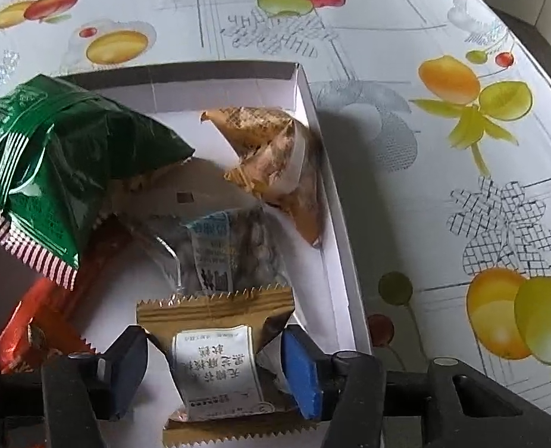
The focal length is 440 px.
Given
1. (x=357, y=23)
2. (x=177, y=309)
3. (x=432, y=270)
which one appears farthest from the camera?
(x=357, y=23)

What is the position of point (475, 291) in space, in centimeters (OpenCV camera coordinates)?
(11.4, 3.7, 23.3)

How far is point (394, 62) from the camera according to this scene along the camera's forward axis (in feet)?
1.131

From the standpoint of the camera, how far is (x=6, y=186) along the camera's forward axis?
0.534ft

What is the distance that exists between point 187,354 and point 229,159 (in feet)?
0.530

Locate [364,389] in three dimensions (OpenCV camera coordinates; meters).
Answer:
(0.018, 0.033, 0.083)

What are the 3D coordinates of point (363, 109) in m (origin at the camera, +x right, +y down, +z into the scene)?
(0.064, -0.081, 0.307)

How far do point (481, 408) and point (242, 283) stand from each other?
0.474 ft

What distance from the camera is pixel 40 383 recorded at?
7.9cm

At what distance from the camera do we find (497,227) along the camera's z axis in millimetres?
257

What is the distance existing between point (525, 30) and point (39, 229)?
248.5 cm

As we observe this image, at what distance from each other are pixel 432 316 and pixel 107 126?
0.623 feet

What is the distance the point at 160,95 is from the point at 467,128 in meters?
0.222

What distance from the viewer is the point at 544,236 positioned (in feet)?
0.831

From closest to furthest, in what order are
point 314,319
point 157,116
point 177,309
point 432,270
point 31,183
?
point 177,309, point 31,183, point 314,319, point 432,270, point 157,116

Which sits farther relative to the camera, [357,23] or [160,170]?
[357,23]

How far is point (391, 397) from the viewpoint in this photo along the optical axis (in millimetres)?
89

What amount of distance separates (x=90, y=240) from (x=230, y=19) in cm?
25.1

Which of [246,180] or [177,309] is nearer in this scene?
[177,309]

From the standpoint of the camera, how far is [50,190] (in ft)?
0.527

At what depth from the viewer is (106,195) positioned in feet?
0.657

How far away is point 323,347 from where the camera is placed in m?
0.205
